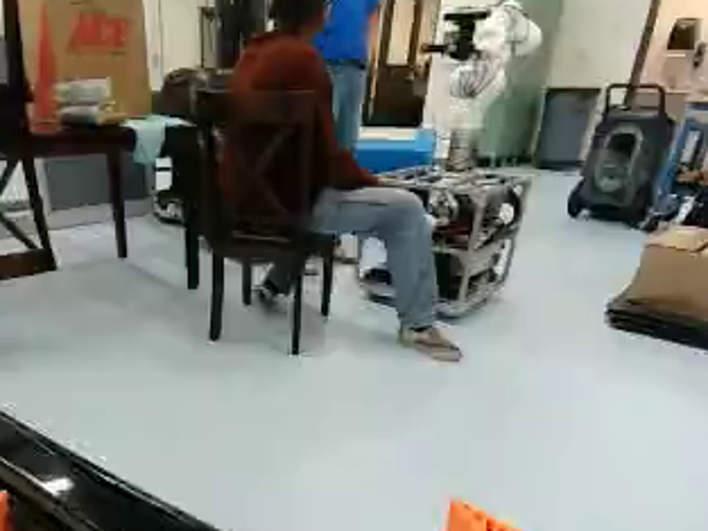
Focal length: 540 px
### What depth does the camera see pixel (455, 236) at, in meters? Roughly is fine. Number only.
2.6

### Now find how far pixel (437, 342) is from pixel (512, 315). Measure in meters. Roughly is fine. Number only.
0.6

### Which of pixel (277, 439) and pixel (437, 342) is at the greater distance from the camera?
pixel (437, 342)

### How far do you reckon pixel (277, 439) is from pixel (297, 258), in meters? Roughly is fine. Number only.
0.7

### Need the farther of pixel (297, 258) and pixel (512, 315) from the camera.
pixel (512, 315)

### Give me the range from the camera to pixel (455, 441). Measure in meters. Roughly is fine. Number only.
1.6

